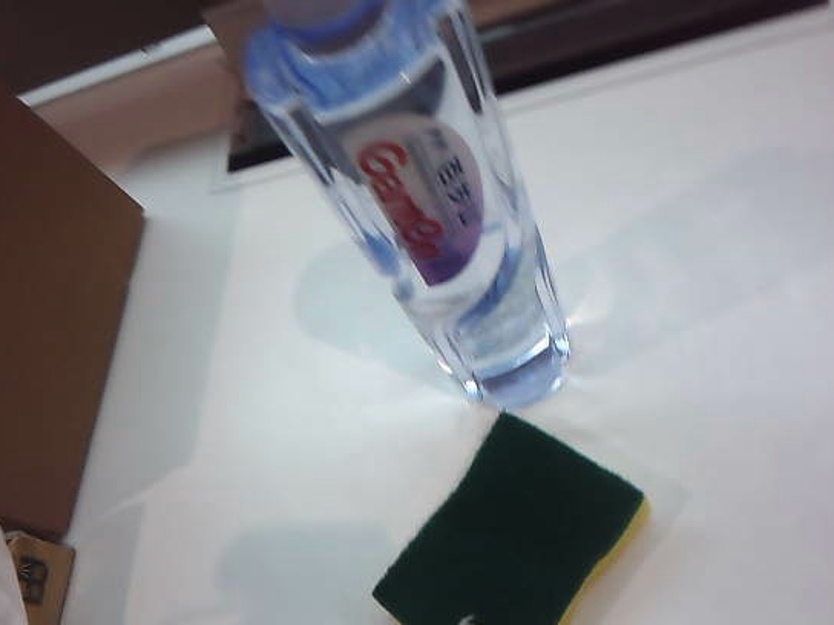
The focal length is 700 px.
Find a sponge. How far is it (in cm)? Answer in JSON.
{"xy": [537, 517], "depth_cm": 29.0}
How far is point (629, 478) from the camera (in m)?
0.31
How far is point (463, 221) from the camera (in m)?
0.21
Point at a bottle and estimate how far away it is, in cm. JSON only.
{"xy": [373, 88], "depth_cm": 17.0}
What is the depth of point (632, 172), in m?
0.37
